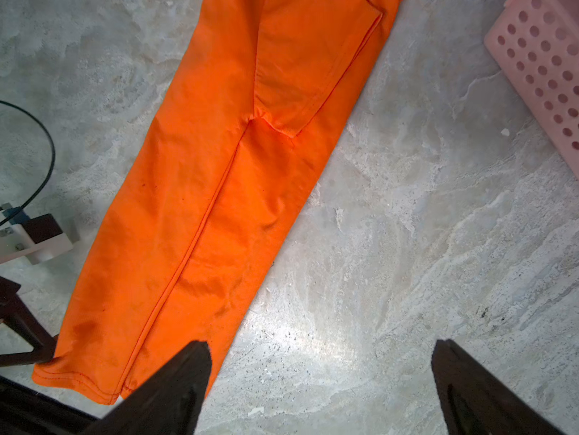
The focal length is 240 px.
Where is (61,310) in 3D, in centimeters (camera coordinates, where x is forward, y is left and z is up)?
(34.7, 28.8, -11.0)

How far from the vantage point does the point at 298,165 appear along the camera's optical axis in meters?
0.28

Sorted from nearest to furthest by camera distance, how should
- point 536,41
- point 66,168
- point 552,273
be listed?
point 536,41 < point 552,273 < point 66,168

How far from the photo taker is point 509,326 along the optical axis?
0.806 feet

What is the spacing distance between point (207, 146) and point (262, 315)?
194 mm

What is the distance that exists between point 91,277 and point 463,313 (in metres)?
0.43

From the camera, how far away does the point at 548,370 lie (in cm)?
24.1

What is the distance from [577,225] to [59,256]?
60.9 centimetres

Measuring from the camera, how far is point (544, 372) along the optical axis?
0.794 ft

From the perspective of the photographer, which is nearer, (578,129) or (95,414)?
(578,129)

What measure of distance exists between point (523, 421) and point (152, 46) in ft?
1.32

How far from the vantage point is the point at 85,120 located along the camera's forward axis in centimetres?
32.7

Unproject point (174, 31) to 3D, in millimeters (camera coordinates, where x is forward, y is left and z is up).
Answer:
(294, 130, 199)

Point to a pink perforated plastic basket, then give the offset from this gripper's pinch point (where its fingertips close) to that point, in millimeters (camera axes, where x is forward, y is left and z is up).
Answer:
(565, 105), offset (82, -218, 137)

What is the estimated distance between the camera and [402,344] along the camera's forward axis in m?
0.27

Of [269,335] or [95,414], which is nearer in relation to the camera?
[269,335]

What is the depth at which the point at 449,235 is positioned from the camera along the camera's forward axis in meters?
0.25

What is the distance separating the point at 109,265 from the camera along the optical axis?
1.048ft
